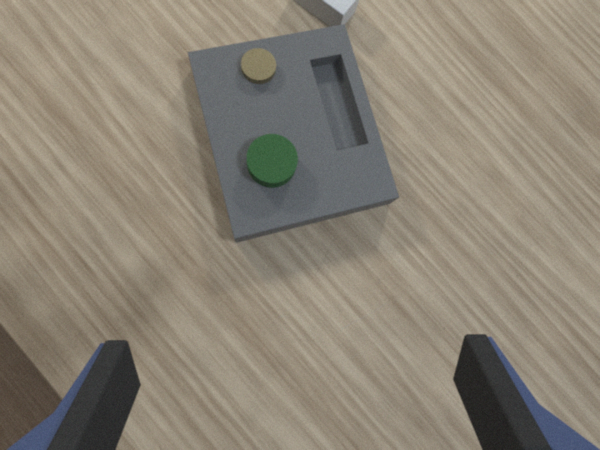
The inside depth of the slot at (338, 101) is 1.3 centimeters.
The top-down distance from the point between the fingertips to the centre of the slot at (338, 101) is 19.7 centimeters.
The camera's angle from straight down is 12 degrees.
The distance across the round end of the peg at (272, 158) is 4.1 centimeters.
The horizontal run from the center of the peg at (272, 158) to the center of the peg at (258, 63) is 8.8 centimeters.
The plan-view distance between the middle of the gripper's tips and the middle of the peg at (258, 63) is 21.6 centimeters.
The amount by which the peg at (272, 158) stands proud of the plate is 1.5 centimeters.
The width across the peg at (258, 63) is 3.0 centimeters.
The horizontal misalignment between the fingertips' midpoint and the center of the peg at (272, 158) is 12.9 centimeters.
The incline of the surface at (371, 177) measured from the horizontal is 0 degrees.
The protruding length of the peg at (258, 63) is 0.7 centimeters.
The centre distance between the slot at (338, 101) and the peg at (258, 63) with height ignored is 7.6 centimeters.
